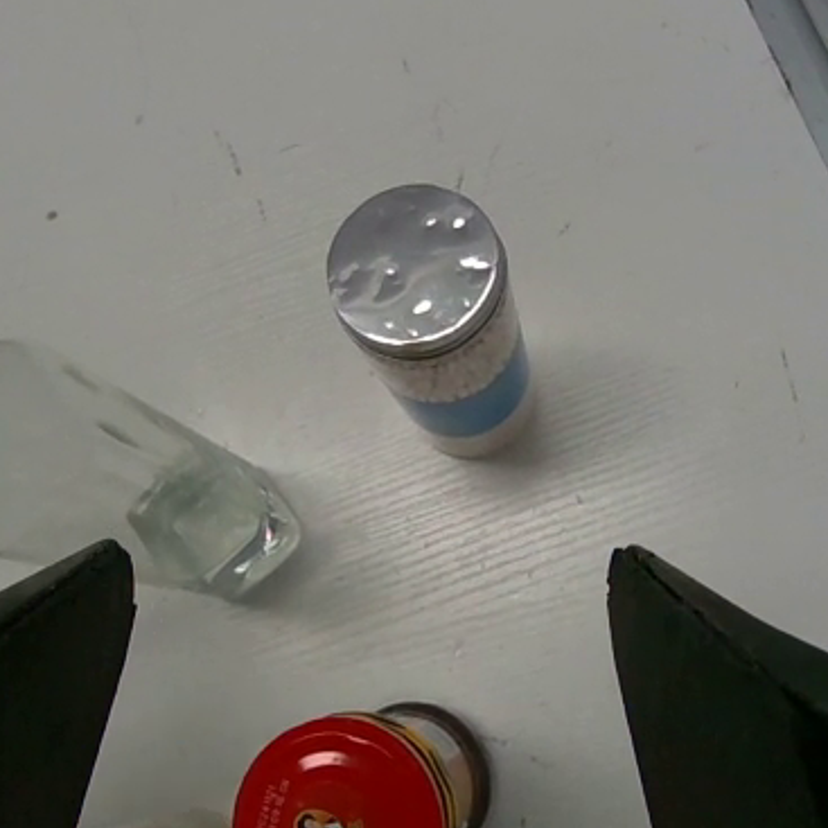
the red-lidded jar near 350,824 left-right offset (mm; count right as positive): -10
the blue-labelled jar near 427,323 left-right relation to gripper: right
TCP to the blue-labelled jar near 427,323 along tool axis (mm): 128
